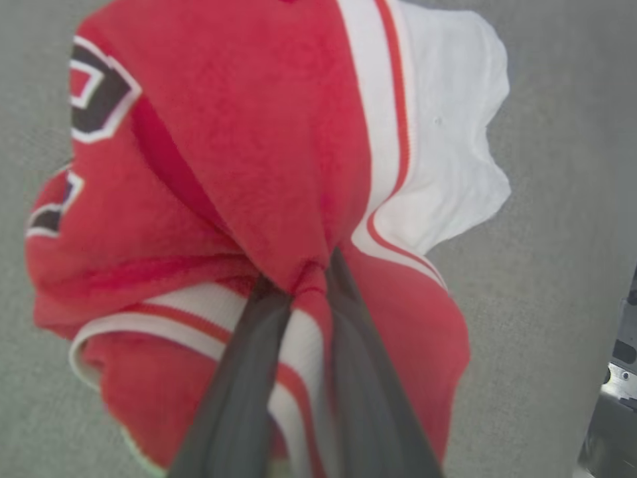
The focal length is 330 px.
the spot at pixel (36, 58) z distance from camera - 0.19 m
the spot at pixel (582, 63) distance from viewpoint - 0.23 m
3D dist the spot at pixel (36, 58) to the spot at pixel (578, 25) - 0.39 m
